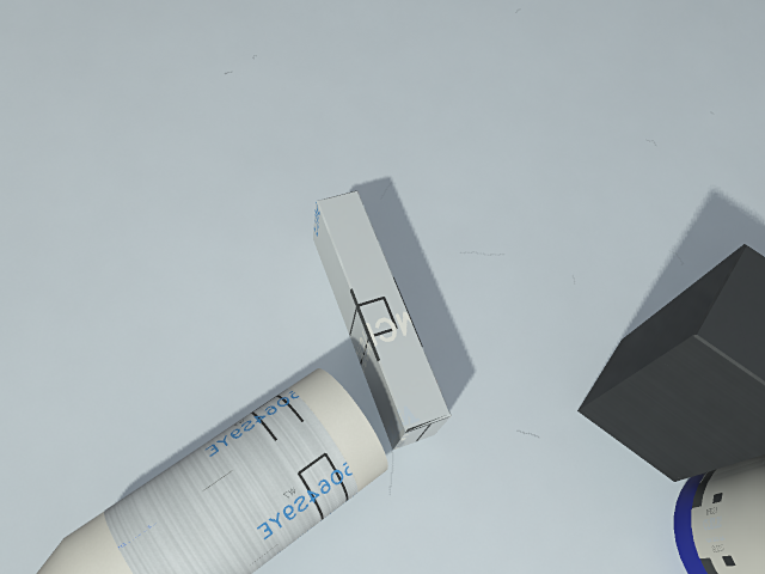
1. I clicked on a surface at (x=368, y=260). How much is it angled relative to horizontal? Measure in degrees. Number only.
0
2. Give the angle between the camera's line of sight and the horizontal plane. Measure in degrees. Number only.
64
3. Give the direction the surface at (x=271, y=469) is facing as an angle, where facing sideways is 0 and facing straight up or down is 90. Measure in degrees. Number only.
86
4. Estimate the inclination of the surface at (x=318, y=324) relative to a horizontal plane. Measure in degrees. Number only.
0
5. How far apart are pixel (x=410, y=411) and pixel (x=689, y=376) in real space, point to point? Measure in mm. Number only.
105
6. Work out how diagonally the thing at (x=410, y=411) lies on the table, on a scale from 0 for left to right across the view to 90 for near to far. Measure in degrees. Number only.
69
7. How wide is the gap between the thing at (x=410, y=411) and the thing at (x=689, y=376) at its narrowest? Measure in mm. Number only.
70
